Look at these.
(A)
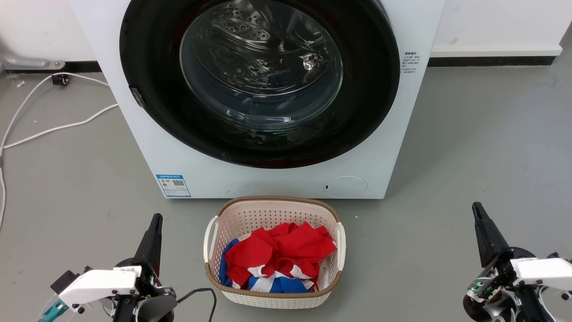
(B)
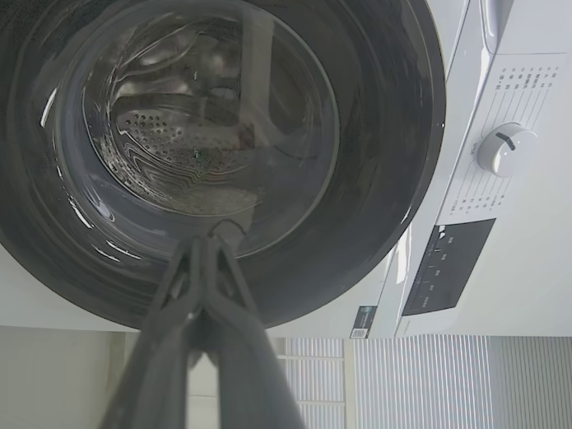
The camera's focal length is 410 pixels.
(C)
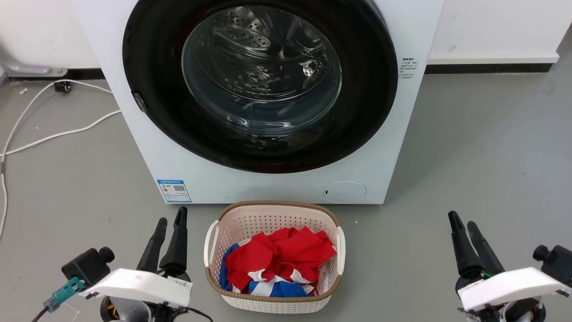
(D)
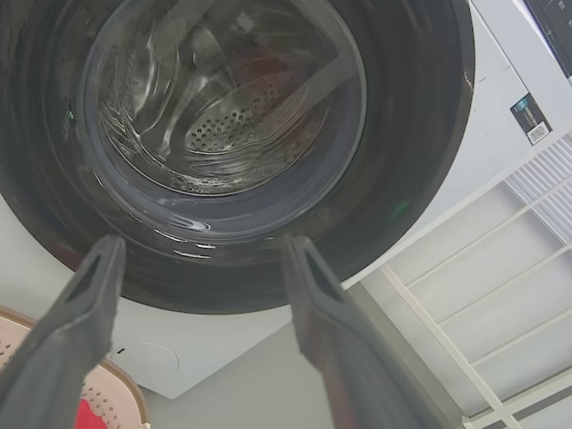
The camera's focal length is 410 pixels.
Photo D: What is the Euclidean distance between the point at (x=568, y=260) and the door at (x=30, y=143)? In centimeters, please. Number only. 214.4
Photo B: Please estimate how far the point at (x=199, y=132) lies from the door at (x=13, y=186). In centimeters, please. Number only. 22.0
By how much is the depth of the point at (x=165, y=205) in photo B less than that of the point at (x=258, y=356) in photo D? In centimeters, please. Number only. 55.6
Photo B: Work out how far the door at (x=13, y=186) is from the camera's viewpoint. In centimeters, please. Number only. 39.1
